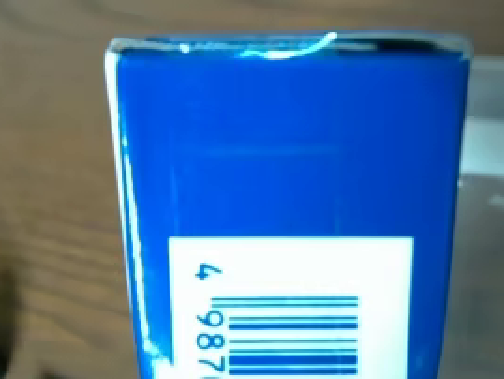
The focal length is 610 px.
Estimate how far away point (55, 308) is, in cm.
37.7
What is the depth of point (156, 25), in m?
0.403
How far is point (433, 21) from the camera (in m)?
0.334
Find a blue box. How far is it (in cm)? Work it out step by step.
Pixel: (287, 130)
Edges: (133, 316), (444, 307)
Span in pixels = √((444 − 133)² + (316 − 307)²) = 311 px
Physical span ≈ 3.4 cm
Distance = focal length × physical span / span in pixels = 610 × 3.4 / 311 = 6.7 cm
